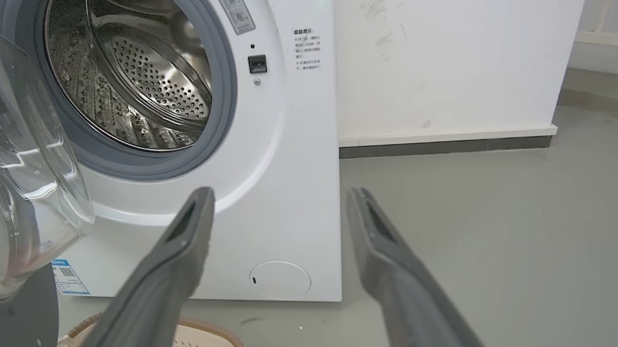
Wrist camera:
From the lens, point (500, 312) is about 26.1 inches away.
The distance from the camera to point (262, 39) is 16.2 inches.
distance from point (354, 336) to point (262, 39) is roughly 21.0 inches
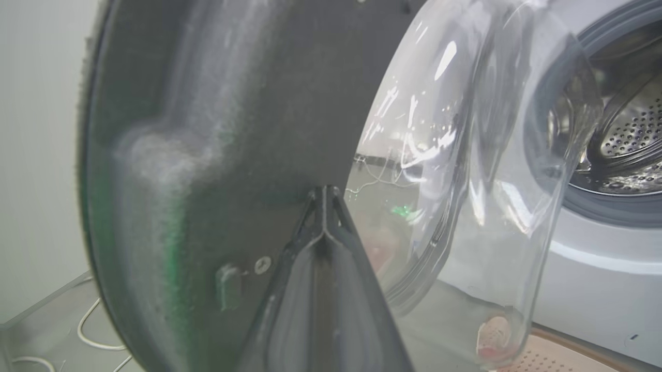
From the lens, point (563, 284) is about 18.9 inches away.
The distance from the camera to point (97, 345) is 22.9 inches.
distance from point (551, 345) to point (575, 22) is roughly 20.1 inches
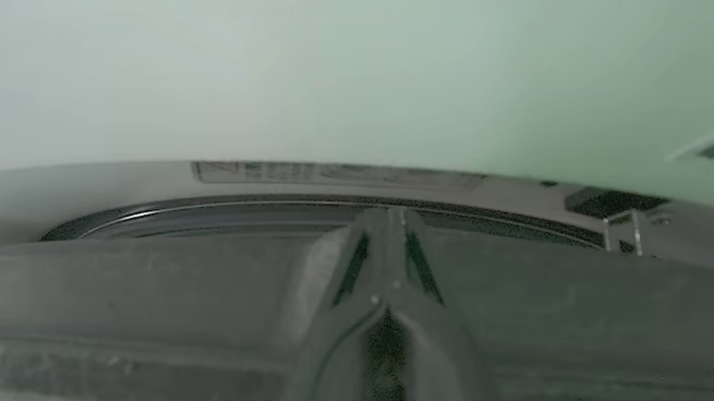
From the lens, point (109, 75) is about 3.7 inches away.
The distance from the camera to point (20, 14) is 3.2 inches.
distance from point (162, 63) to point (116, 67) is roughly 0.3 inches
